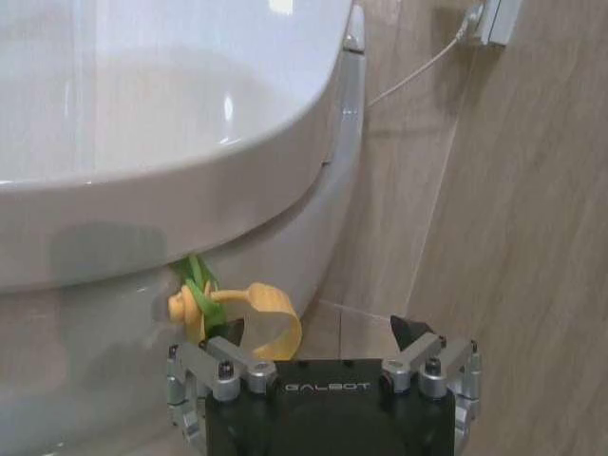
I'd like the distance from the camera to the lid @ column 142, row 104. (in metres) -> 0.202 metres
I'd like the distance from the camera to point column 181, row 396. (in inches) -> 5.8 inches
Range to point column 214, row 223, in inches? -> 7.0 inches
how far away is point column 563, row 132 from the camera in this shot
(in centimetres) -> 40.5 centimetres
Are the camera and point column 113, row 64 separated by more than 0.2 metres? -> Yes
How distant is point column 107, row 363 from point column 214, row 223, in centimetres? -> 7.5 centimetres
